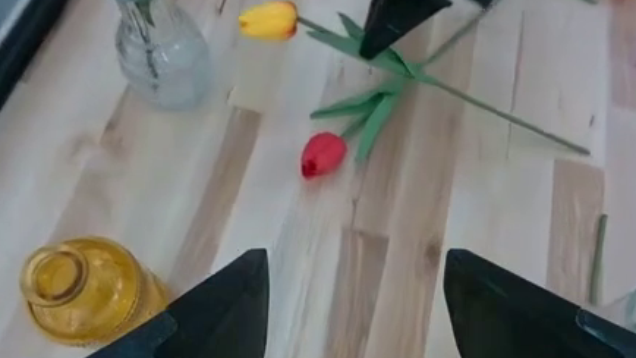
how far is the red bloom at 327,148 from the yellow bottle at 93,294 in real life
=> About 20.5 cm apart.
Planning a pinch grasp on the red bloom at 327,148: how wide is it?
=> Just about 3.1 cm.
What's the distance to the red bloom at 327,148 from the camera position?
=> Around 38.8 cm.
